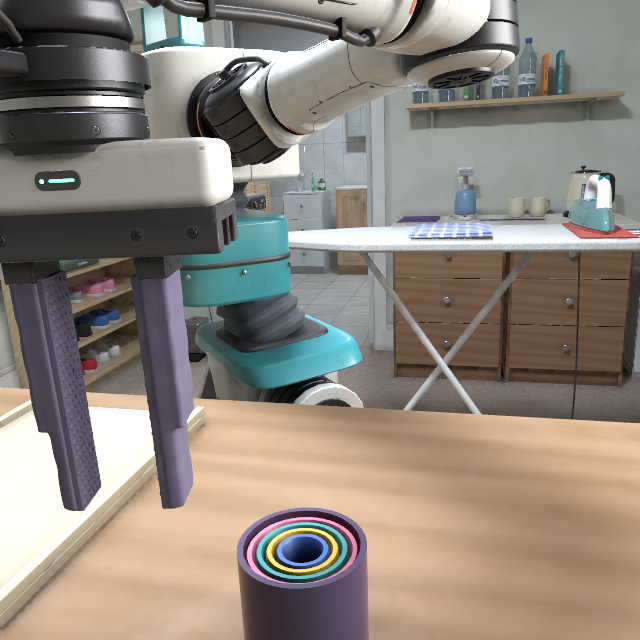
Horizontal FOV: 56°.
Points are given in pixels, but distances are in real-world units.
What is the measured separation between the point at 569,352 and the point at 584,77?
135.3cm

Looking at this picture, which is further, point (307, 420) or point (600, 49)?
point (600, 49)

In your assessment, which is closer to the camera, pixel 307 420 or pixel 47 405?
pixel 47 405

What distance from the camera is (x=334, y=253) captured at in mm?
6252

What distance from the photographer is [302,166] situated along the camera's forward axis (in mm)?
6092

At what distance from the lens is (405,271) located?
2929 mm

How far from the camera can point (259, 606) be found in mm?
284

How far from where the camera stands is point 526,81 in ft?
9.374

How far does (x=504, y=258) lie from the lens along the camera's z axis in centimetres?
282.4

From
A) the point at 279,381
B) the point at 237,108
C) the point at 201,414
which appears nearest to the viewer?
the point at 201,414

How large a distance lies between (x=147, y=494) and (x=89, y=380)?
2796 millimetres

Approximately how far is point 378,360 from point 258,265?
2.575 m

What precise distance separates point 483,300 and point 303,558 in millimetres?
2689

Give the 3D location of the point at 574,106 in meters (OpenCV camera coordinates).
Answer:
(1.267, -1.063, 2.995)

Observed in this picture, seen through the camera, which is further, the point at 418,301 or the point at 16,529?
the point at 418,301

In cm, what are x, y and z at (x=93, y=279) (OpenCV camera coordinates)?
(-126.4, -22.6, 335.6)

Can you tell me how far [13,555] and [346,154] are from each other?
230.74 inches

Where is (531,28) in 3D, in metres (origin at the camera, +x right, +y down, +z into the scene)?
(1.037, -1.430, 2.950)

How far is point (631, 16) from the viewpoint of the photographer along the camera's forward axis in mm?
2842

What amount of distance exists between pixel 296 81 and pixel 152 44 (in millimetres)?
412

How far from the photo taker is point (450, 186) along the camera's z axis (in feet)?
10.598

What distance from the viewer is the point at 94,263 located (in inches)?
124.10

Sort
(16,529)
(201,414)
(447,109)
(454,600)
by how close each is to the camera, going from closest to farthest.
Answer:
(454,600) < (16,529) < (201,414) < (447,109)
